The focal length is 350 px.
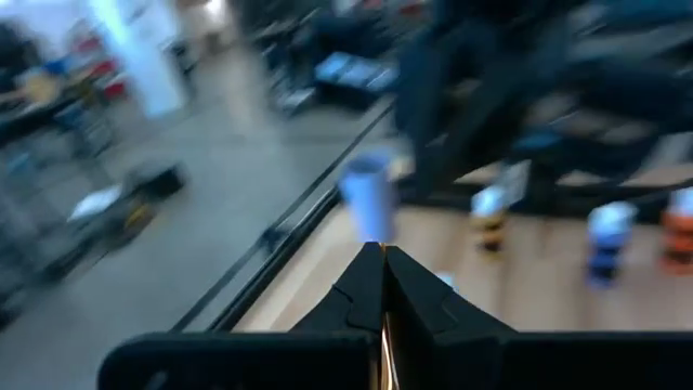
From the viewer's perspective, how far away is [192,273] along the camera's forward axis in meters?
2.04

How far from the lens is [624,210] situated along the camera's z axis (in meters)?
0.36

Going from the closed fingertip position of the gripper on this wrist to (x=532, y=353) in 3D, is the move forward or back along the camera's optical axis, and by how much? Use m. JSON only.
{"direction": "back", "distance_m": 0.074}

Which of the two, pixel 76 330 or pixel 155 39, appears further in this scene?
pixel 155 39

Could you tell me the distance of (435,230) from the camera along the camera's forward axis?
1.845ft

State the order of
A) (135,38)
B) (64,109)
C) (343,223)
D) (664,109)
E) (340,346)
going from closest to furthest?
(340,346) → (664,109) → (343,223) → (64,109) → (135,38)

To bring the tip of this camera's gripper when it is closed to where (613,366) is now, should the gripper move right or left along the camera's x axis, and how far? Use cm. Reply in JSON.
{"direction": "right", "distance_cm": 1.7}

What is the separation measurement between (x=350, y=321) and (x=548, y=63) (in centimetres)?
16.1

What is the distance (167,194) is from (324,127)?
1647 millimetres

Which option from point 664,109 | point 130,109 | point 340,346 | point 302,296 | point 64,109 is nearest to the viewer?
point 340,346

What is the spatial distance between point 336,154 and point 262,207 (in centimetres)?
84.8

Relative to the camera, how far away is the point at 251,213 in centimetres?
248.9

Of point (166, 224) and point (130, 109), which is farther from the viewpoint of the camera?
point (130, 109)

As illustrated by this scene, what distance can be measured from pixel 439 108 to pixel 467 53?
0.04 meters

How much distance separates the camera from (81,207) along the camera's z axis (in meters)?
2.81

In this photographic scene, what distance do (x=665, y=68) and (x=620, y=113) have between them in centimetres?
2.3

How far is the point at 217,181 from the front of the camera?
310.5 cm

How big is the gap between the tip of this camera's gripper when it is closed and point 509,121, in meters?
0.10

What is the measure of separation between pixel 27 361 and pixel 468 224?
2242mm

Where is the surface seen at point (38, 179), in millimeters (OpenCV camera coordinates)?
(-3405, -207, 3796)

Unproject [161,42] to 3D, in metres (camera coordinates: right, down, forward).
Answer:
(-2.658, -2.200, 4.921)

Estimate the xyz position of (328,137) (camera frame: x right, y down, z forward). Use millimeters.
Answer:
(-205, -598, 3437)

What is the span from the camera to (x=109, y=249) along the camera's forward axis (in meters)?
2.46

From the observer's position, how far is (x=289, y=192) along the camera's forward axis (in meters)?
2.64

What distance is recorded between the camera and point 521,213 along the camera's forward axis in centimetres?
54.9

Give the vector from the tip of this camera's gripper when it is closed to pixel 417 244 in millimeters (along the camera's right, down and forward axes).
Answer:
(95, 52, 435)
